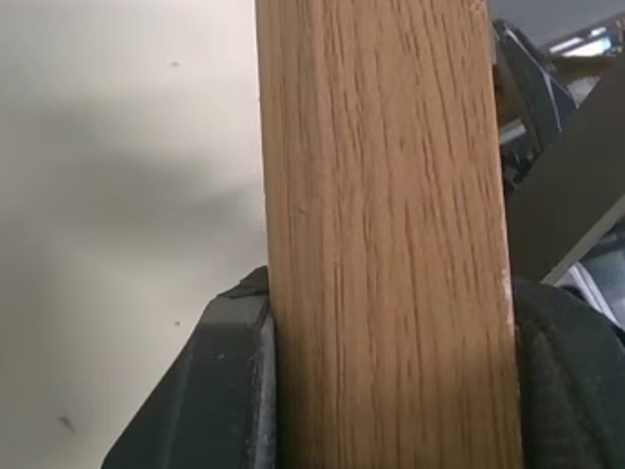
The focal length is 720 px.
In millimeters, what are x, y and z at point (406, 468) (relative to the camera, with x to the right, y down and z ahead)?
(10, 24, 73)

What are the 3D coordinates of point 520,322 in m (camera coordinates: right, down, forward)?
(0.023, 0.010, 0.080)

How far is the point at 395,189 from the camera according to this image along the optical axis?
3.15 inches

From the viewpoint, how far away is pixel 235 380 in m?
0.071

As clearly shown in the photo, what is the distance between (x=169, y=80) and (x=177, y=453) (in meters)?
0.238

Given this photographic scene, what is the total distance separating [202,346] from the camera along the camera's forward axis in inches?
3.00

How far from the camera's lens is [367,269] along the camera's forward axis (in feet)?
0.254

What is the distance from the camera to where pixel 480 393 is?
2.94 inches

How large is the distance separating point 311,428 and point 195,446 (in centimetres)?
1.7

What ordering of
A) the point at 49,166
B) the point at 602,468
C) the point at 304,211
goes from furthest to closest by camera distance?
the point at 49,166 → the point at 304,211 → the point at 602,468

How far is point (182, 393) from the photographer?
0.226ft

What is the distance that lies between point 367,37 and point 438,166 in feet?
0.059

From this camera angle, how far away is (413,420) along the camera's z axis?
7.4 centimetres

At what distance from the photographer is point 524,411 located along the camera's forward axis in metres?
0.077

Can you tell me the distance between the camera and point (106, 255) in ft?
0.704

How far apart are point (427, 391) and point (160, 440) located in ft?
0.091

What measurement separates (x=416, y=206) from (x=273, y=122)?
0.023 m

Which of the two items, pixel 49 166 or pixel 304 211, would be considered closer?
pixel 304 211

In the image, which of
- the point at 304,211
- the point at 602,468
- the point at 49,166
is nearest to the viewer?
the point at 602,468

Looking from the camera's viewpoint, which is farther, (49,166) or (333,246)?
(49,166)

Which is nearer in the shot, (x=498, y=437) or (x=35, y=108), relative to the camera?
(x=498, y=437)

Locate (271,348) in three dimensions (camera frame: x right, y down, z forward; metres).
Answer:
(-0.005, 0.013, 0.082)
